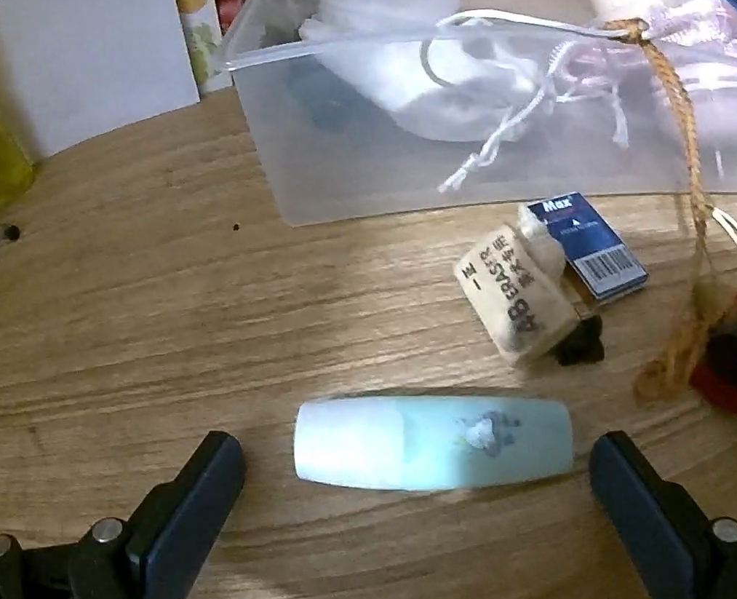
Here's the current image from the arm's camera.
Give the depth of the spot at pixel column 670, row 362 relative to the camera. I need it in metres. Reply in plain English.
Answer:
The depth of the spot at pixel column 670, row 362 is 0.118 metres.
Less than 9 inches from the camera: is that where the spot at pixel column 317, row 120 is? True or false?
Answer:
true
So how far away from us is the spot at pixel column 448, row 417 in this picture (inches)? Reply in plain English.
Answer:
The camera is separated from the spot at pixel column 448, row 417 by 4.2 inches.
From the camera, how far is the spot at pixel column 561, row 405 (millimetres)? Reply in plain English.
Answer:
The range from the camera to the spot at pixel column 561, row 405 is 108 millimetres.
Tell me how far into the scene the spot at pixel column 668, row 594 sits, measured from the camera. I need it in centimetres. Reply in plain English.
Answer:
The spot at pixel column 668, row 594 sits 5.4 centimetres from the camera.
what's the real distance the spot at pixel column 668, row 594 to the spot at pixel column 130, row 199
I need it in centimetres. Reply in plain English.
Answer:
The direct distance between the spot at pixel column 668, row 594 and the spot at pixel column 130, row 199 works out to 24.3 centimetres.
